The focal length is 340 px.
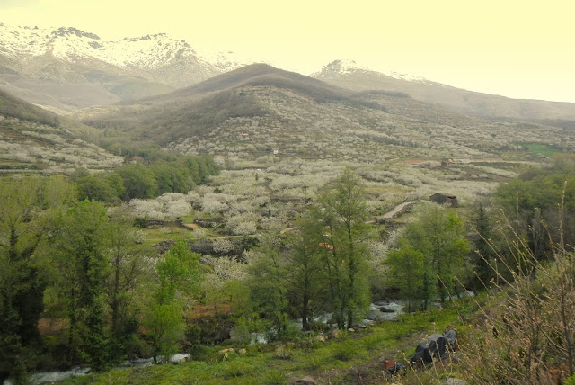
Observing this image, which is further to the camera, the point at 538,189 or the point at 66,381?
the point at 538,189

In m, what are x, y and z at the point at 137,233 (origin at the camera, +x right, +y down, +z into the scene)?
(-10.63, 2.89, 24.31)

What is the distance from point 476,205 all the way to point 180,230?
1358 inches

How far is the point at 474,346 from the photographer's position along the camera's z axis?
491cm

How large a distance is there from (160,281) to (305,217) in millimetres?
11002

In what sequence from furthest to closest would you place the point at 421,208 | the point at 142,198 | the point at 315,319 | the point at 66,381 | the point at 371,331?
the point at 142,198, the point at 421,208, the point at 315,319, the point at 371,331, the point at 66,381

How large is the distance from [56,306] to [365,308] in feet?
74.6

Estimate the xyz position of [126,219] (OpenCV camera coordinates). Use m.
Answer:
(-11.81, 2.01, 25.20)

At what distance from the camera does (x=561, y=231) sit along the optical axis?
4234mm

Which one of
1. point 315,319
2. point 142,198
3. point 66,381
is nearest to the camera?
point 66,381

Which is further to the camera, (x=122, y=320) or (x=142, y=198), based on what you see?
(x=142, y=198)

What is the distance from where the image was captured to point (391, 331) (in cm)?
2075

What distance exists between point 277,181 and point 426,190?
30727 millimetres

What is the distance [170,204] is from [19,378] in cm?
3814

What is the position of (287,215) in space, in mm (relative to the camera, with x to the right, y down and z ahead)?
(70, 3562, 53531)

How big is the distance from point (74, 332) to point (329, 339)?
15.6 m

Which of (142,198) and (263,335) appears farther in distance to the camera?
(142,198)

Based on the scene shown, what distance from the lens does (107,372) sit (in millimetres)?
19188

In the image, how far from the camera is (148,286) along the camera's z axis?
22812 mm

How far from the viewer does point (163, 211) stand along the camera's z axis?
2114 inches

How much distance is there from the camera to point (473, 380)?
24.0 feet

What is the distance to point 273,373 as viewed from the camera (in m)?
15.3

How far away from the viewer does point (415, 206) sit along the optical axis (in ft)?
165
